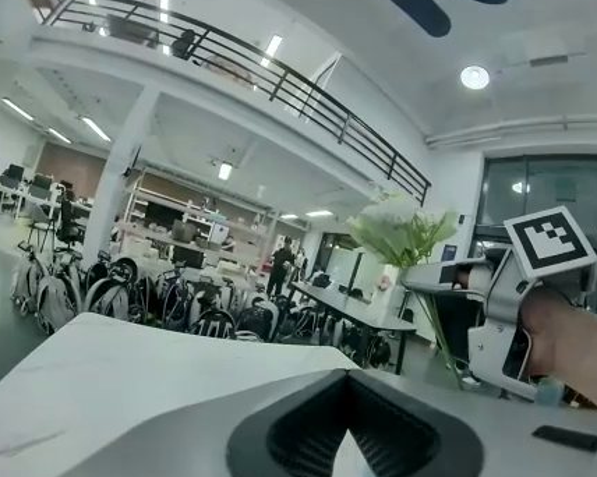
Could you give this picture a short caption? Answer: A hand-worn gripper holds a leafy bouquet in a busy workspace with an upper level.
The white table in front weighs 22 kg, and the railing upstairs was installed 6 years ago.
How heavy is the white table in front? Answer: 22 kg
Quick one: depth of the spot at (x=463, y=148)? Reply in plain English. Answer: Close to 3.75 metres.
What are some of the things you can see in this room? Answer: Tables, backpacks, a bouquet, a railing, shelves, ceiling lights
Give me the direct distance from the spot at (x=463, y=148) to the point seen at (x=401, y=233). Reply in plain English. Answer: My estimate is 5.40 metres.
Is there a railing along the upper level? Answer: Yes, a dark railing runs along the upper level.
